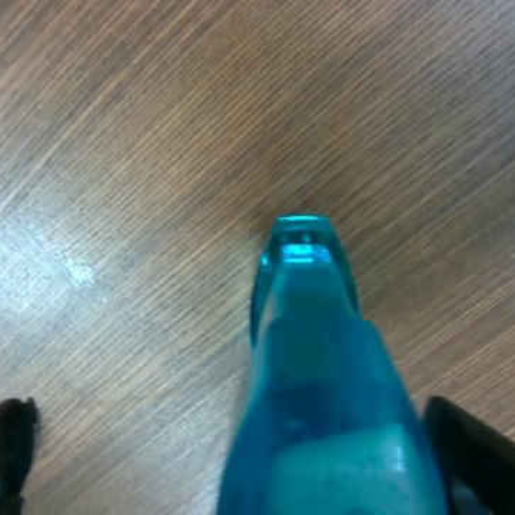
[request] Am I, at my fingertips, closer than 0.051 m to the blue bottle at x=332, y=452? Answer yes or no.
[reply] yes
